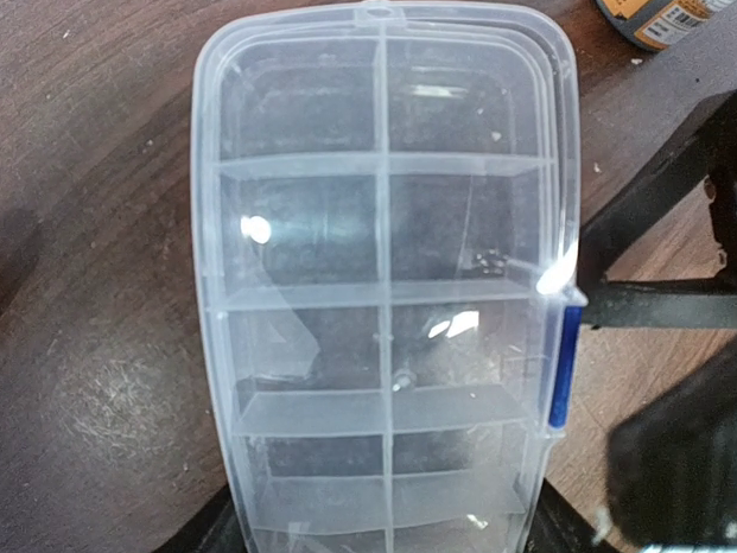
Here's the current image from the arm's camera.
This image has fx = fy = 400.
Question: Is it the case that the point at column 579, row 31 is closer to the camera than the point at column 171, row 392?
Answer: No.

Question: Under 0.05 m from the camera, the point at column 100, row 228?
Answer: No.

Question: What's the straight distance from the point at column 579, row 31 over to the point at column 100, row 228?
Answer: Around 0.202 m.

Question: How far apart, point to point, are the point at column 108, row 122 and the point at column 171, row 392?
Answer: Around 0.088 m.

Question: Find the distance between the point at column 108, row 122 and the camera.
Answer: Around 0.105 m.

